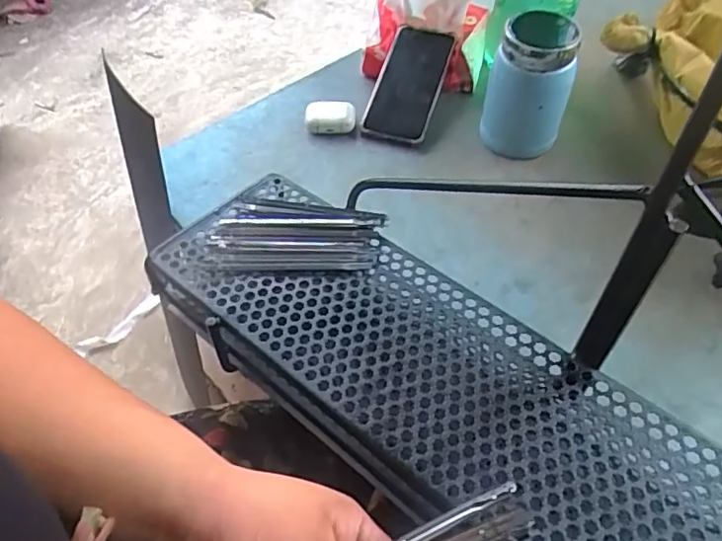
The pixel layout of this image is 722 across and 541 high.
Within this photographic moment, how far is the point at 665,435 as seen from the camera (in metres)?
0.360

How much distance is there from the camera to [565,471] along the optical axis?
1.141 feet

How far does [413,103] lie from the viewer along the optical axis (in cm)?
68.5

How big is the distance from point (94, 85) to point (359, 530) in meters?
1.425

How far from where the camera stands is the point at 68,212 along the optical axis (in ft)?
3.978

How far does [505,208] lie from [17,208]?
108.5 cm

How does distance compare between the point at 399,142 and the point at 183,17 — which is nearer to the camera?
the point at 399,142

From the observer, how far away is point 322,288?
439 mm

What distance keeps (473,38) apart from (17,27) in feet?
4.508

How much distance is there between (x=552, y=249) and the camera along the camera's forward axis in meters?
0.560

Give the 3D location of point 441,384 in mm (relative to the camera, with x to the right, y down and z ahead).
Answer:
(54, 78, 386)

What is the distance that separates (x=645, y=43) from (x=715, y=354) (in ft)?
1.211

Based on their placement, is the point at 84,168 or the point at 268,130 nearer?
the point at 268,130

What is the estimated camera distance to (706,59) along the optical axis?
0.613m

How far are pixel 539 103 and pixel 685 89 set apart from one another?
168 mm

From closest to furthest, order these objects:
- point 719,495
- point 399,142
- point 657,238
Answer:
point 657,238, point 719,495, point 399,142

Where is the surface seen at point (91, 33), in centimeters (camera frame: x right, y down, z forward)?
(-71.2, -62.7, 150.1)

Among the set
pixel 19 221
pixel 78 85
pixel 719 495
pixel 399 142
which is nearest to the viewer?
pixel 719 495

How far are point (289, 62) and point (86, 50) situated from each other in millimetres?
529

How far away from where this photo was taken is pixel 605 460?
1.148ft

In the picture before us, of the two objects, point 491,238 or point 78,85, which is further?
point 78,85

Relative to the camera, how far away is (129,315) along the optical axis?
3.551 feet

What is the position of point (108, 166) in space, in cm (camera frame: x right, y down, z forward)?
(-56.8, -23.4, 127.8)
